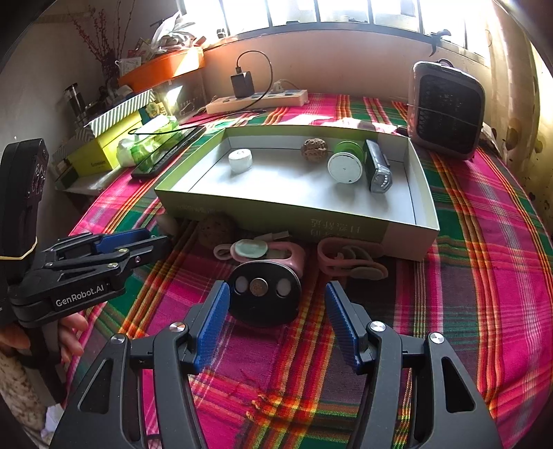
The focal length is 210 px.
[request] Who's closer to the camera, the brown nut seen at (216, 230) or the open box seen at (408, 238)? Return JSON.
[reply] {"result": "open box"}
[request] Check if the pink strap seen at (349, 263) is closer to camera than the spot at pixel (182, 284). Return JSON.
[reply] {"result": true}
[request] Tell me the distance from the viewpoint to the pale green lid seen at (263, 252). (Unit: mm) Return JSON.
[reply] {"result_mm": 134}
[request] please estimate depth for the dark oval case seen at (264, 297)
(Unit: mm) Return JSON.
[reply] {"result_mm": 118}
[request] depth of the spot at pixel (417, 247)
(Unit: mm) Return JSON.
[reply] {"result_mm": 120}
[request] Distance of the spot at pixel (175, 74) from the lens? (Unit: mm) Return JSON.
[reply] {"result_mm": 404}
